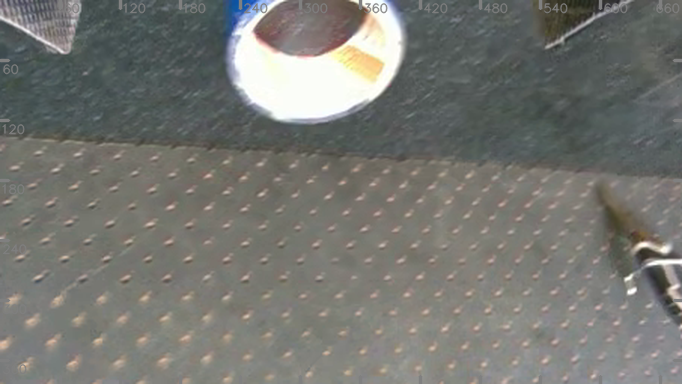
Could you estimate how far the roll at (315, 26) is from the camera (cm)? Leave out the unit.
29.4
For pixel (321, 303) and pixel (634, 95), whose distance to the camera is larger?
pixel (634, 95)
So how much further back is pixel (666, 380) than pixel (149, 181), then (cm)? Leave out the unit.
5.4
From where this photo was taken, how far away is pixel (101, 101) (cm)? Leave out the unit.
31.6
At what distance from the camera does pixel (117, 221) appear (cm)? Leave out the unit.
32.4
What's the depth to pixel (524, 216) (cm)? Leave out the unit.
43.6
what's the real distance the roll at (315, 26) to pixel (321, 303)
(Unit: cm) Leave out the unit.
18.3
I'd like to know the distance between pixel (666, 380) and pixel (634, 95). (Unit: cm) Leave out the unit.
22.3
